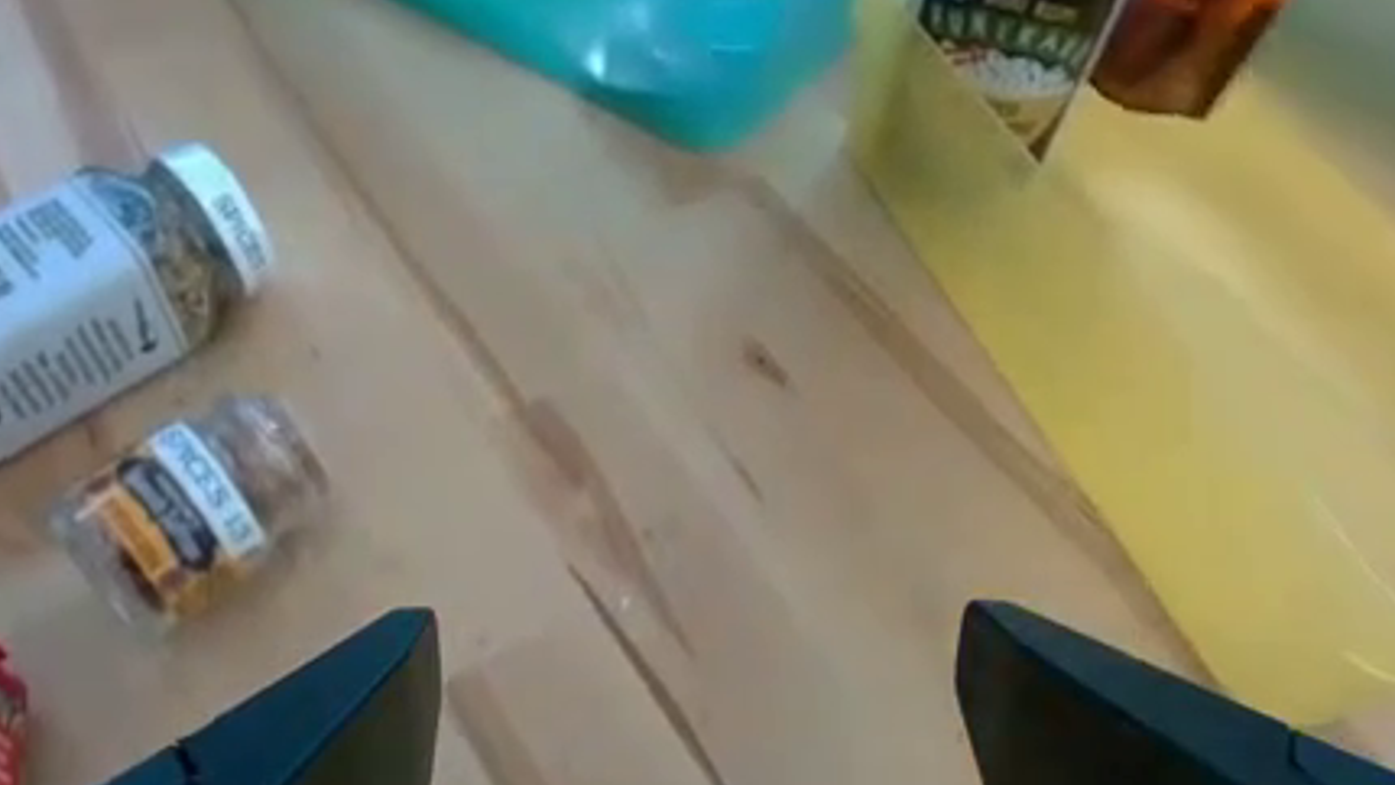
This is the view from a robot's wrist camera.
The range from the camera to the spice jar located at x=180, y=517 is 23.3 centimetres.
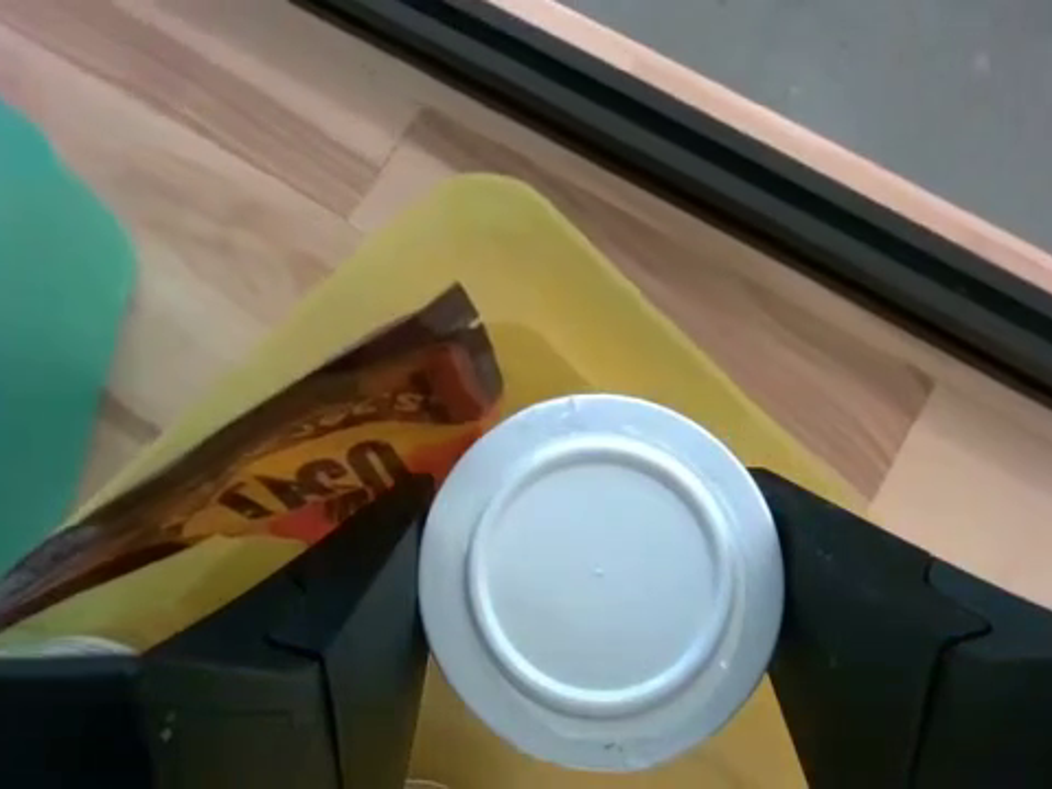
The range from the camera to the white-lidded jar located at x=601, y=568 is 8.5 centimetres.
